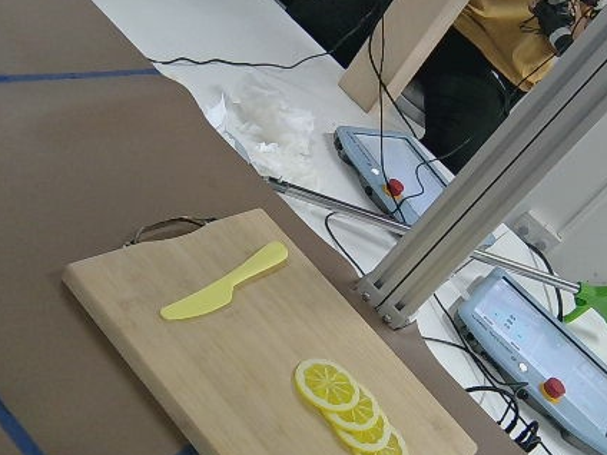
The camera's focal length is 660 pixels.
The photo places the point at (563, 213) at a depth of 246.1 cm.
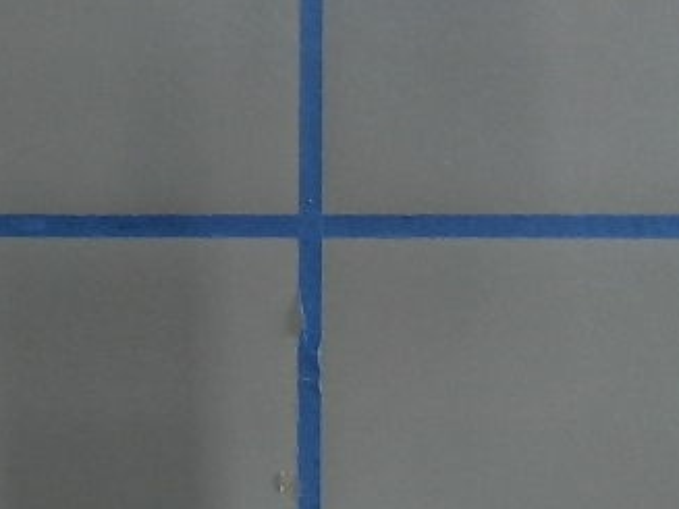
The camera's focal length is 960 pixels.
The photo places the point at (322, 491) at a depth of 40.6 cm.
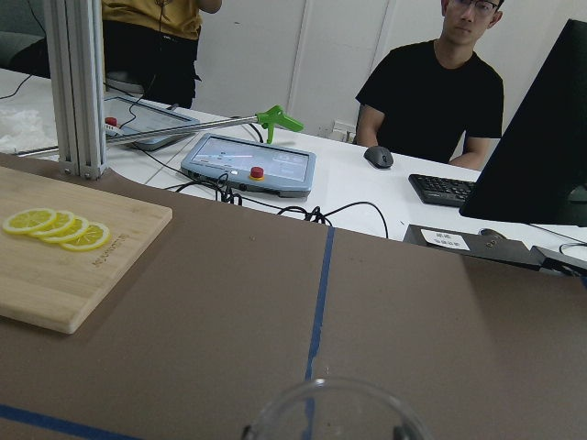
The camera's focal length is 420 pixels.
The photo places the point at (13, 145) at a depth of 89.4 cm.
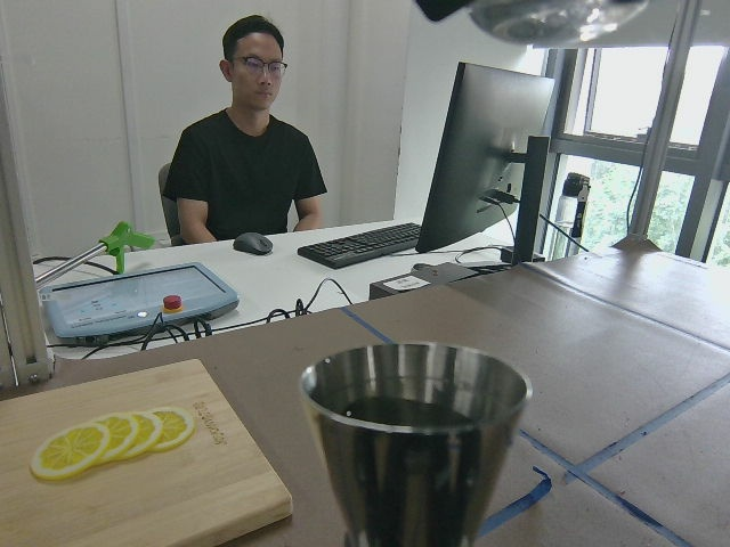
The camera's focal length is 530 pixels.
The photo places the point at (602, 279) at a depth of 96.4 cm.
